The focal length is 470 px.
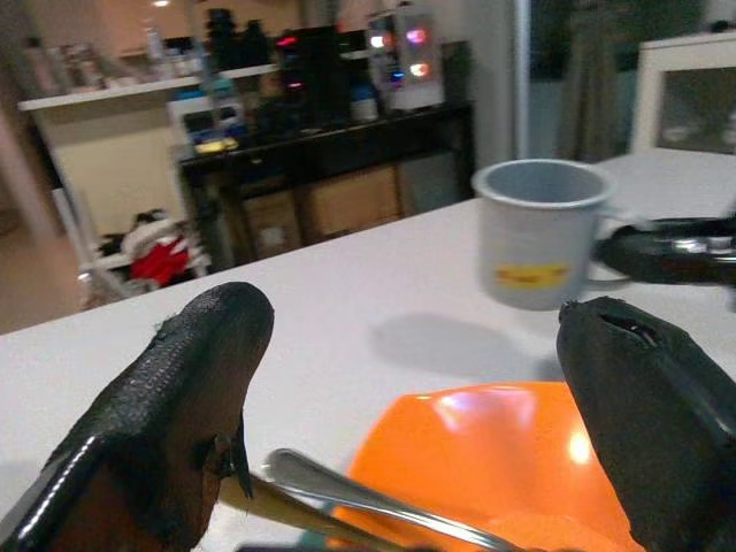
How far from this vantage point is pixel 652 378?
0.231ft

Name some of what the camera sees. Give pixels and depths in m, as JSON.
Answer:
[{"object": "cutlery handles", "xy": [344, 495], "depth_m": 0.192}]

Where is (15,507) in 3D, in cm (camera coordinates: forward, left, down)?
(5.7, 4.4, 2.9)

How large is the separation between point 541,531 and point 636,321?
181mm

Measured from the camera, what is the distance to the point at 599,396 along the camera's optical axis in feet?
0.276

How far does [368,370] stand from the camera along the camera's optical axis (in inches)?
14.70

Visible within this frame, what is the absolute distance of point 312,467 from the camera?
20.0 cm

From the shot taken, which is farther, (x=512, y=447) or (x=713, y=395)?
(x=512, y=447)

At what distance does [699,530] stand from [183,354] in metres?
0.079

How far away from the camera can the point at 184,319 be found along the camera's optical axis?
7.8cm

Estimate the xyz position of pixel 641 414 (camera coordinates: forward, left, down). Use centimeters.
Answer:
(7.4, -4.3, 2.2)

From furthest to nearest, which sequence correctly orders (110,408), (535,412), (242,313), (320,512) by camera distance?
(535,412)
(320,512)
(242,313)
(110,408)

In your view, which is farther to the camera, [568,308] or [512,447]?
[512,447]

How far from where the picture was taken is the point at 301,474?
0.642 ft

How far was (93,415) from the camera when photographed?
2.41 inches

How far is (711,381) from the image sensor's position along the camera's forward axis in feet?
0.216

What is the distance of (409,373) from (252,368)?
0.932 feet

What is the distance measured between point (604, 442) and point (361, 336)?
34.0cm
